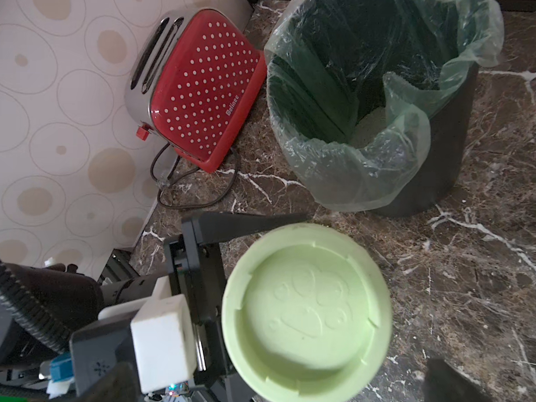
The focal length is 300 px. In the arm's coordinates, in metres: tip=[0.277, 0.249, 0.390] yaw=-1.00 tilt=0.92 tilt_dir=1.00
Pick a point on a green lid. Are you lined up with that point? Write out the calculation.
Green lid: at (305, 300)
Going straight down, the gripper lands at: (333, 361)
Gap right in the image: about -0.007 m
Gap up in the image: about 0.025 m
Image right, in the arm's axes = (cos(yaw), sin(yaw)) = (cos(-1.00), sin(-1.00)) = (0.540, -0.841)
Image up, in the arm's axes = (-sin(yaw), cos(yaw)) = (0.841, 0.540)
Move = gap right * image right + gap up * image up = -0.007 * (0.540, -0.841) + 0.025 * (0.841, 0.540) = (0.017, 0.019) m
Goal = tip + move = (0.277, 0.249) + (0.017, 0.019) = (0.294, 0.268) m
Length of the move = sqrt(0.017^2 + 0.019^2) = 0.025 m
Lined up (within 0.02 m)? 0.025 >= 0.02, so no
